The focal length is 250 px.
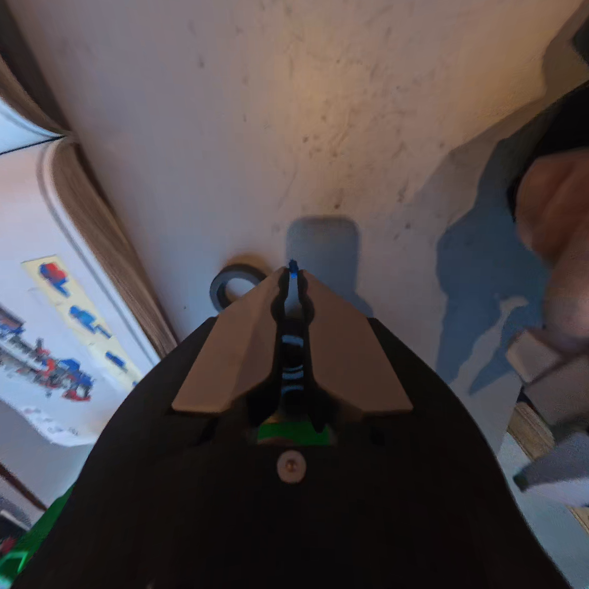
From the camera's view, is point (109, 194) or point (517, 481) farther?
point (109, 194)

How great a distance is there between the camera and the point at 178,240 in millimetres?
172

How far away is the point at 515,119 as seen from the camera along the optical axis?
0.432 ft

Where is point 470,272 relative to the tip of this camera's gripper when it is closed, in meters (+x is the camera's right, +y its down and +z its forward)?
(0.121, 0.000, 0.017)

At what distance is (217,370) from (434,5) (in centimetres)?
18.5

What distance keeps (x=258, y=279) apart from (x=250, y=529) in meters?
0.137

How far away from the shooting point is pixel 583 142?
0.307 feet

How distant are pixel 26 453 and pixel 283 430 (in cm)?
32.4

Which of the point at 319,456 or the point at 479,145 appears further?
the point at 479,145

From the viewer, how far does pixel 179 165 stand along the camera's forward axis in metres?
0.152

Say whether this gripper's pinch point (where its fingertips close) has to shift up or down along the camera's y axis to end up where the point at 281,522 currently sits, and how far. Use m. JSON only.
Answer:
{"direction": "down", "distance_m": 0.054}

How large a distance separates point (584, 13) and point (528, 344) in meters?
0.154

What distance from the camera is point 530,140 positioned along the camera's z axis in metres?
0.135

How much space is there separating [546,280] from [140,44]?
0.281 meters

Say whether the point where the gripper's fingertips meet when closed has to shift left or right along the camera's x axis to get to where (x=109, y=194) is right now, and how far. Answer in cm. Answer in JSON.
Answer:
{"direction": "left", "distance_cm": 12.0}

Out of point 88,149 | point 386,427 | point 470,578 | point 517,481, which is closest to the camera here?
point 470,578

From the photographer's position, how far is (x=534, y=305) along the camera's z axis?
0.580 ft

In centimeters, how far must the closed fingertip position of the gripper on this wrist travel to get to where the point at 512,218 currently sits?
13.9

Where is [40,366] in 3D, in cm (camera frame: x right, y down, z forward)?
(-20.2, 5.7, 19.7)

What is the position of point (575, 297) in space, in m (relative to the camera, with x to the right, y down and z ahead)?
(0.086, 0.001, 0.076)

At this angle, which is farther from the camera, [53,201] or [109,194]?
[109,194]

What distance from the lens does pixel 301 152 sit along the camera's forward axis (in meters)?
0.145

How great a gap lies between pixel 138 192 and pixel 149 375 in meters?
0.138

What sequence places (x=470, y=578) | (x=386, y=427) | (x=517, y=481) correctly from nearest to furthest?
(x=470, y=578)
(x=386, y=427)
(x=517, y=481)

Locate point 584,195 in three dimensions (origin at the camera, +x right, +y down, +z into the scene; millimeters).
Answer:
(100, -34, 85)

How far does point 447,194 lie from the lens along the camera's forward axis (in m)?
0.150

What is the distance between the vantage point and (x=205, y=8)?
12.1cm
